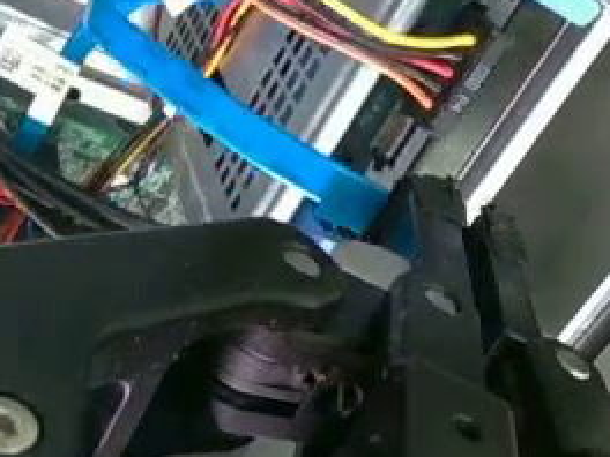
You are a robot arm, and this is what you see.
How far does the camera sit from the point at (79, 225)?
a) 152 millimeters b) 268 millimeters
b
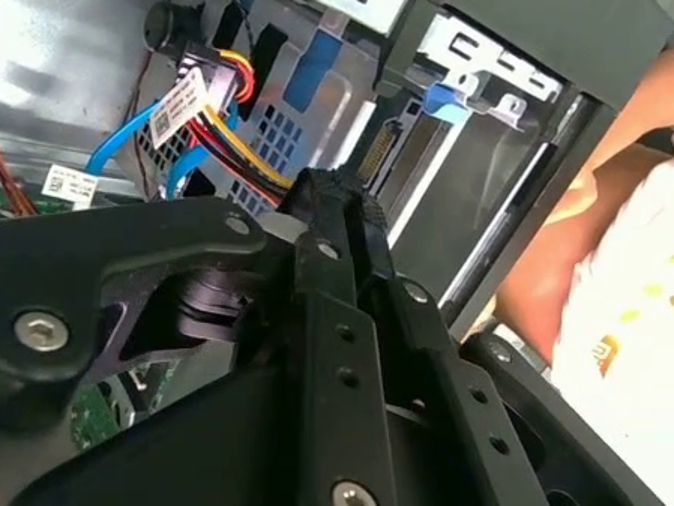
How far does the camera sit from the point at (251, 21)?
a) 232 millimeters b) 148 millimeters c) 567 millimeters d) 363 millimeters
a
